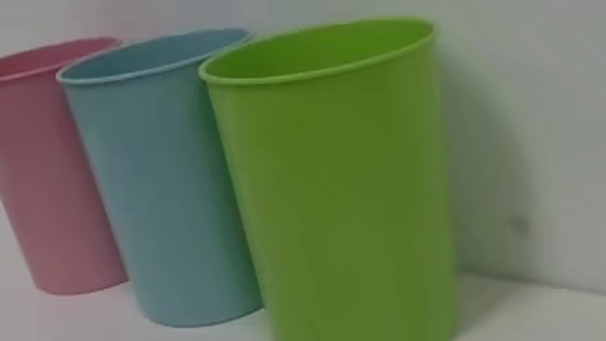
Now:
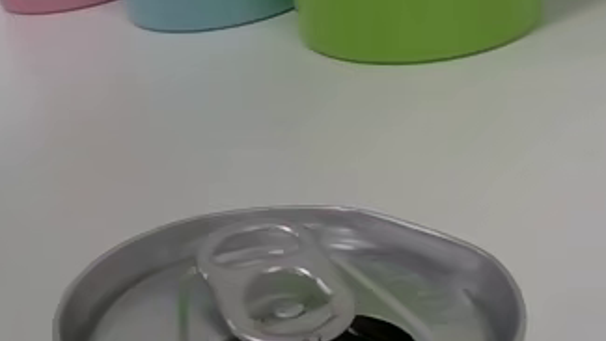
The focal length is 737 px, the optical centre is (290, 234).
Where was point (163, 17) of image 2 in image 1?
[166, 314]
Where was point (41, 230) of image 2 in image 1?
out of view
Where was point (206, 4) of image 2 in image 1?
[200, 307]
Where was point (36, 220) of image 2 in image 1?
out of view
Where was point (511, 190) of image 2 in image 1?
out of view
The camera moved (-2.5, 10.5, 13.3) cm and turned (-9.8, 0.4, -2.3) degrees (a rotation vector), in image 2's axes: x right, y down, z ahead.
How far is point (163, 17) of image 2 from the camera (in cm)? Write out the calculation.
Match in image 1: (166, 314)
Lens distortion: small
Without the rotation = (166, 314) rotated by (9.8, -0.4, 2.3) degrees = (161, 182)
Parallax in y = 182 − 17 = 165 px
Pixels from centre = 182 − 234 = -52 px
Depth = (focal length × move down − pixels from centre × move ahead) / parallax = (737 × 10.5 − (-52) × 13.3) / 165 = (7738.5 − (-691.6)) / 165 = 8430.1 / 165 = 51.1 cm
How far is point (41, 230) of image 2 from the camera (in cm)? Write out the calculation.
Match in image 1: out of view, so can't triangulate
Depth ≈ 31.1 cm
